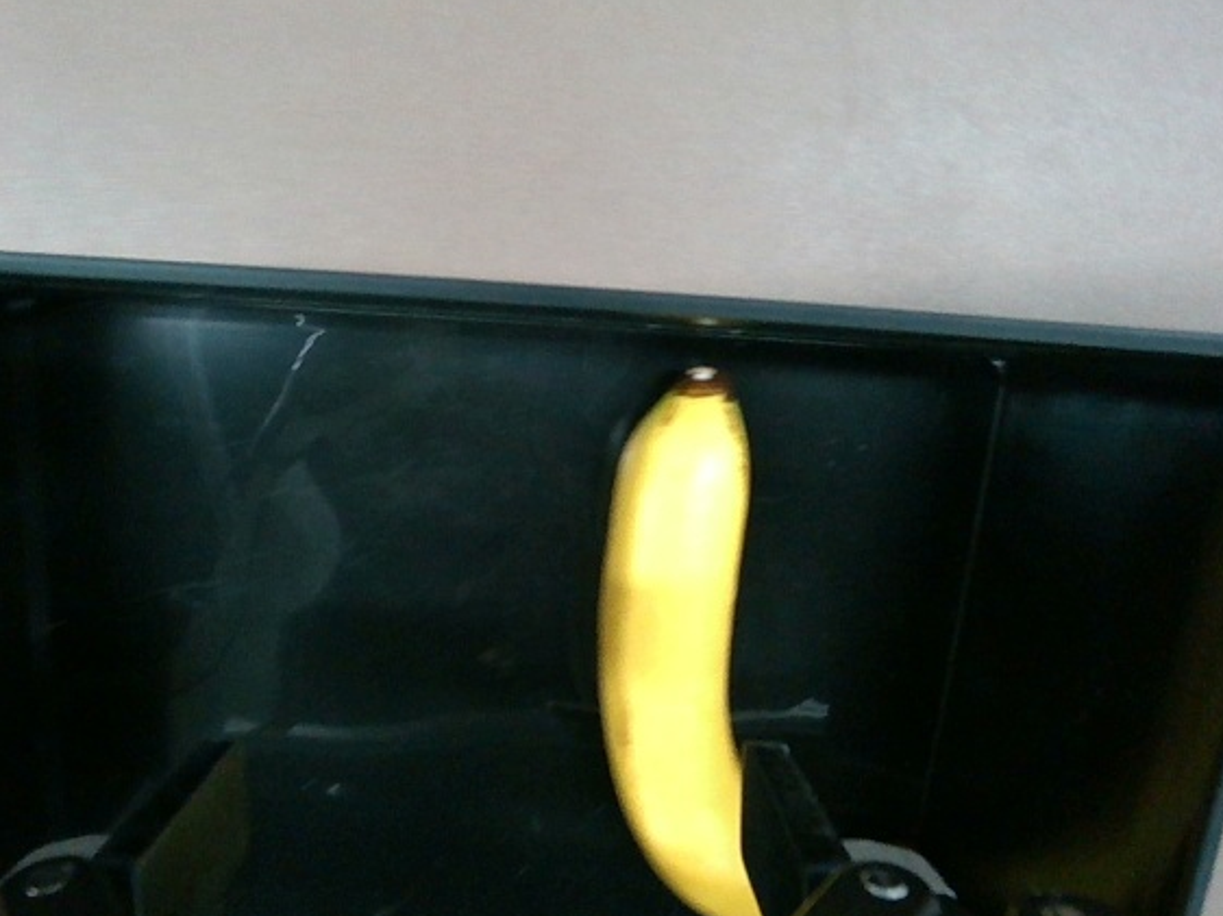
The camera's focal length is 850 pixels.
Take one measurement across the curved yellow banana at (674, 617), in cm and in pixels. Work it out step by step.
Actual span ≈ 15.5 cm
Opposite edges: (667, 395), (685, 904)
Span in the image = √((685 - 667)² + (904 - 395)²) = 509 px
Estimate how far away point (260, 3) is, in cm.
23.4
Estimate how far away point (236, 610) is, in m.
0.271
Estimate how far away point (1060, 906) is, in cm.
9.8
